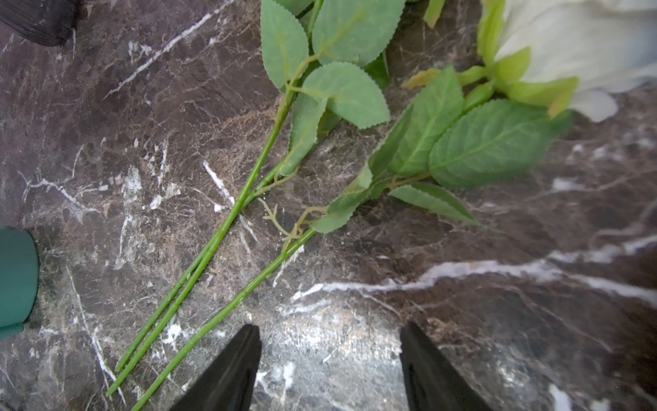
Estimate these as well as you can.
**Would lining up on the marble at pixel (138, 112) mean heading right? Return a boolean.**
false

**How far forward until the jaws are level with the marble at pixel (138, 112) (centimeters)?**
roughly 19.4 centimeters

